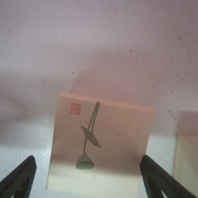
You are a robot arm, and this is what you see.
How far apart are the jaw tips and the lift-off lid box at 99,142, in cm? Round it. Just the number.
2

